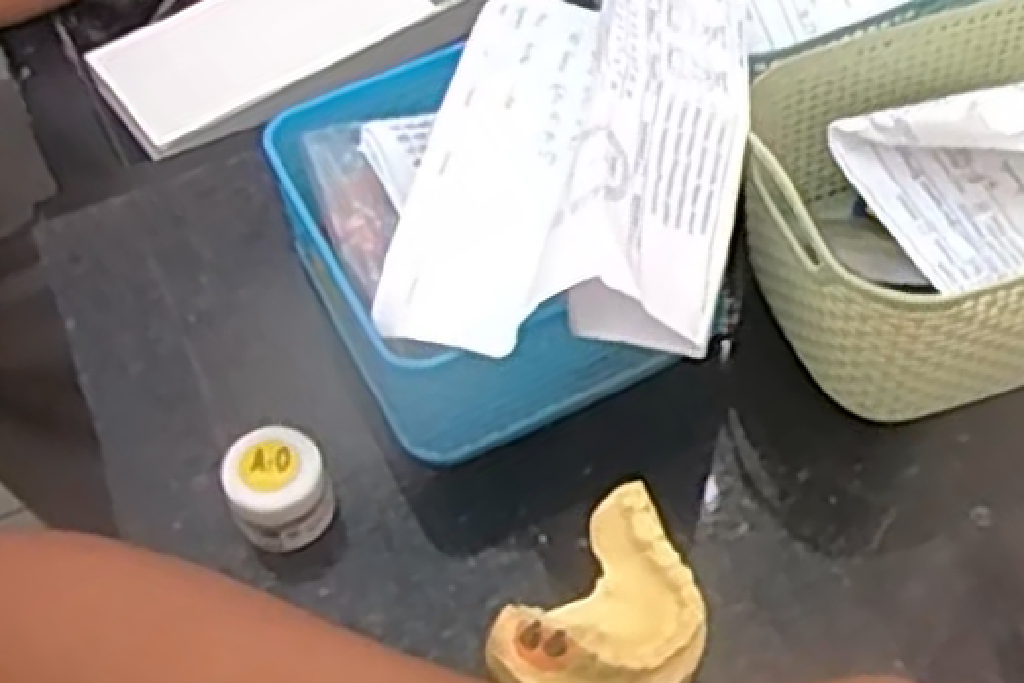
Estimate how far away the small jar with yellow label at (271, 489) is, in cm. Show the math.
Edges: (278, 425), (278, 554)
True size ≈ 4.3 cm
Size in the image = 554 - 425 = 129 px
Focal length ≈ 1340 px
Depth = focal length * true size / size in the image = 1340 * 4.3 / 129 = 44.7 cm
